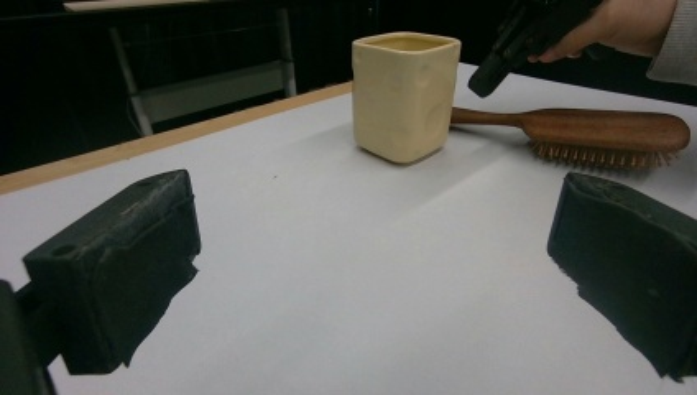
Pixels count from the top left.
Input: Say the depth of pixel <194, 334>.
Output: Estimated at 19.7 centimeters.
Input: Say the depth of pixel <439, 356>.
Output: Estimated at 18.6 centimeters.
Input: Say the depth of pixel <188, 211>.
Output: Estimated at 8.4 centimeters.
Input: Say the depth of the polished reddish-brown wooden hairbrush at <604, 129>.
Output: Estimated at 32.8 centimeters.
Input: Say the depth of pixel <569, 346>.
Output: Estimated at 19.0 centimeters.
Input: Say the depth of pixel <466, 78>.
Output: Estimated at 59.6 centimeters.
